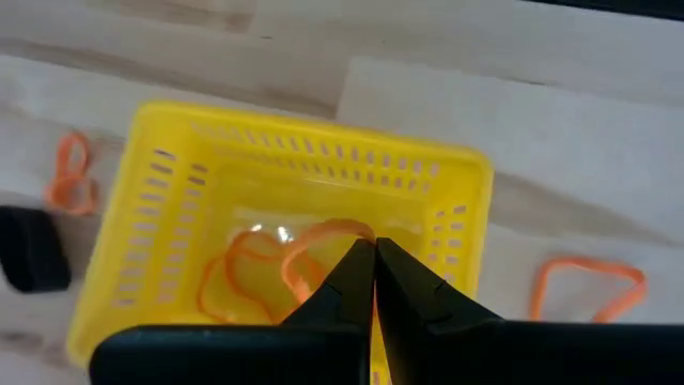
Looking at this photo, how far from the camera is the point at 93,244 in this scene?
0.669 feet

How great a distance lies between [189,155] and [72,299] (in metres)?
0.12

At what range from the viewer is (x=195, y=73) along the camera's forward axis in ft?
0.70

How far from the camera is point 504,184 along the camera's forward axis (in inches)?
7.22

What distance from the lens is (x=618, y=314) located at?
0.17 metres

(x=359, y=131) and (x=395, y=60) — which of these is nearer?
(x=359, y=131)

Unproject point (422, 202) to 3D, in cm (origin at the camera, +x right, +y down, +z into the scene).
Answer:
(4.1, 0.4, 18.1)

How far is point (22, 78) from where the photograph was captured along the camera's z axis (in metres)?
0.23

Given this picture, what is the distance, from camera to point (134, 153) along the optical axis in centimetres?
14.8

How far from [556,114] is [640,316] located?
108 millimetres

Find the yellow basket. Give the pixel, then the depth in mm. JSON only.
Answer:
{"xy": [160, 214], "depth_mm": 166}

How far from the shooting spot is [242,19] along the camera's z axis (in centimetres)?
21.8

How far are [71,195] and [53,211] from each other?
0.054 feet

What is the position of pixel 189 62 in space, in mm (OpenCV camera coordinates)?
(-97, -84, 217)

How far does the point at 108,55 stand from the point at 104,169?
7.7 centimetres

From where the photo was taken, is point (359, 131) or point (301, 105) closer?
point (359, 131)

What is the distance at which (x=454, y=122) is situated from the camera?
19.2 centimetres

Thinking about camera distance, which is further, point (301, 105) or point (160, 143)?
point (301, 105)
